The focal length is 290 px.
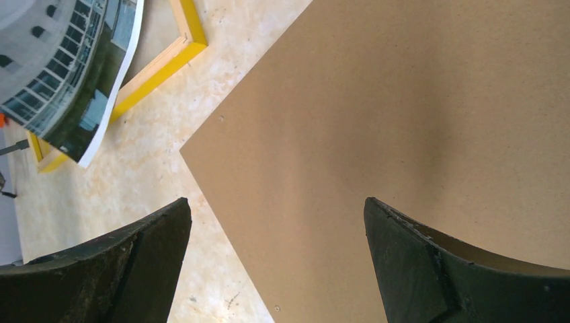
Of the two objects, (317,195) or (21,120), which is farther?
(21,120)

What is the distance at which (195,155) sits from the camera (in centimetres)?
32.8

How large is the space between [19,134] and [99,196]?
0.295 meters

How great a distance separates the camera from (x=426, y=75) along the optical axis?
201 mm

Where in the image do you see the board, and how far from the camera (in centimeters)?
(403, 121), 21.2 centimeters

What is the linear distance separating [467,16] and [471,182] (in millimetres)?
108

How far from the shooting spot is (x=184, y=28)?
29.1 cm

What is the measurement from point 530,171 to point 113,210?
485 mm

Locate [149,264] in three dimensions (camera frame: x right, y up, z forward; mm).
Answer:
(-47, -35, 100)

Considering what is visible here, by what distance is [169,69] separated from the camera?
32.2cm

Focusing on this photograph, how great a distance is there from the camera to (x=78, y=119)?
0.380 meters

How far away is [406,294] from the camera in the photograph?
0.099 meters

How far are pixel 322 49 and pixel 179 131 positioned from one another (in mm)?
192

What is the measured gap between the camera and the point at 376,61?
21.7 cm

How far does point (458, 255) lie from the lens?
0.253 ft

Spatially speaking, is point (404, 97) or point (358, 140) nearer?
point (404, 97)

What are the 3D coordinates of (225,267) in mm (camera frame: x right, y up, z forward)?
(-67, -117, 326)
